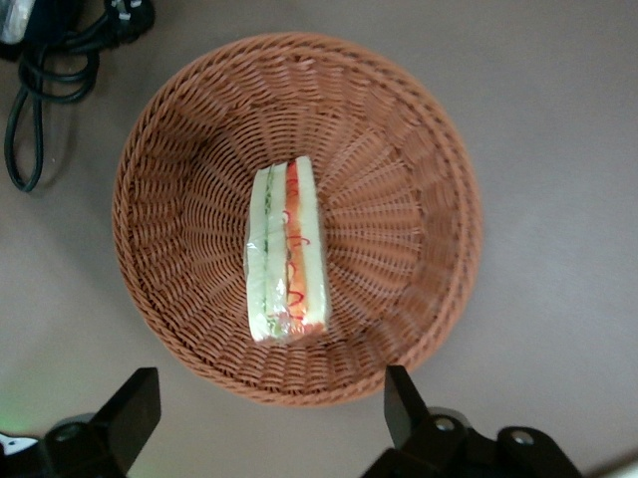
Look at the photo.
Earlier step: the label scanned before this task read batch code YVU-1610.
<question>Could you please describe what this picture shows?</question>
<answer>A wrapped sandwich lies in a round woven basket on a plain grey surface, with black gripper fingers at the bottom and a coiled black cable at the upper left.</answer>
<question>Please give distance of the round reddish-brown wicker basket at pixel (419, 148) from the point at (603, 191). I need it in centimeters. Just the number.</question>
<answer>15.1</answer>
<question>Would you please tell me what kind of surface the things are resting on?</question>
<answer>A plain, smooth grey surface</answer>
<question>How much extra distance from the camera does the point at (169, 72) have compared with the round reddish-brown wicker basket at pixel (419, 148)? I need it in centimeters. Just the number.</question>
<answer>5.8</answer>
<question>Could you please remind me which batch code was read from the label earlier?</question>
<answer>YVU-1610</answer>
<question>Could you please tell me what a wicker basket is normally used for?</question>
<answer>It is normally used for holding or carrying things.</answer>
